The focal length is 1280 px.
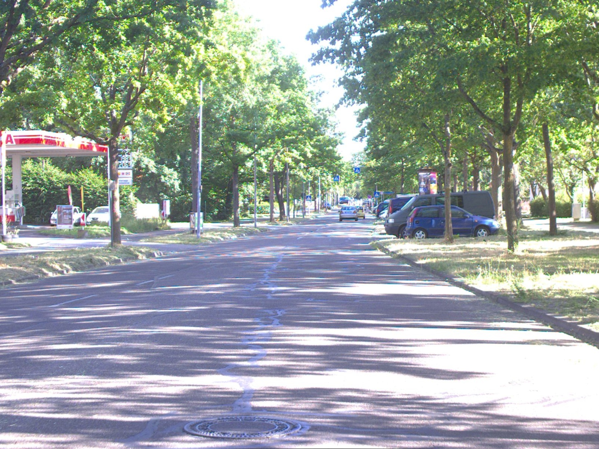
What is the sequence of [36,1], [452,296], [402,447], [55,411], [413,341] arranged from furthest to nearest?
[36,1], [452,296], [413,341], [55,411], [402,447]

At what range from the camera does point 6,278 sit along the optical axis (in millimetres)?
28923

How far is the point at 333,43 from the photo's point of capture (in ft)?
118

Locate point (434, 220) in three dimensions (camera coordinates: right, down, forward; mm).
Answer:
(5304, -132, 50504)

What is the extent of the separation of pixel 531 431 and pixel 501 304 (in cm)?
1088

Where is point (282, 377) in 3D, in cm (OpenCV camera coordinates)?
(-15, 133, 1121)

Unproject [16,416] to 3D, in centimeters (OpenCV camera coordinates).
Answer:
(-201, 135, 915)

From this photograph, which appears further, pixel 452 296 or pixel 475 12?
pixel 475 12

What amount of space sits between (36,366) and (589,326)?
6.68 metres

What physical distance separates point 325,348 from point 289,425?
4598 mm

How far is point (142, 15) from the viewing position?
31.8 meters

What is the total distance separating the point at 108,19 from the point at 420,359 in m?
21.2

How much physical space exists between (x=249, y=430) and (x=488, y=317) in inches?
365

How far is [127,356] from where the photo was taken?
12708mm

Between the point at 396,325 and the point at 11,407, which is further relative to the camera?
the point at 396,325

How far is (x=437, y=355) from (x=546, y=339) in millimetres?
2092

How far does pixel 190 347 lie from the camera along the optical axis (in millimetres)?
13479

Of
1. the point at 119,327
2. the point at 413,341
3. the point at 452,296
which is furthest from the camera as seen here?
the point at 452,296

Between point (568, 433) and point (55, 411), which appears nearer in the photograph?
point (568, 433)

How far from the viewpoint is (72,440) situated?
27.1 ft

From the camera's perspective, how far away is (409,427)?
8.77 metres

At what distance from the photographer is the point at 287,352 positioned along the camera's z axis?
13.0 metres

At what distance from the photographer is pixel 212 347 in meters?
13.5
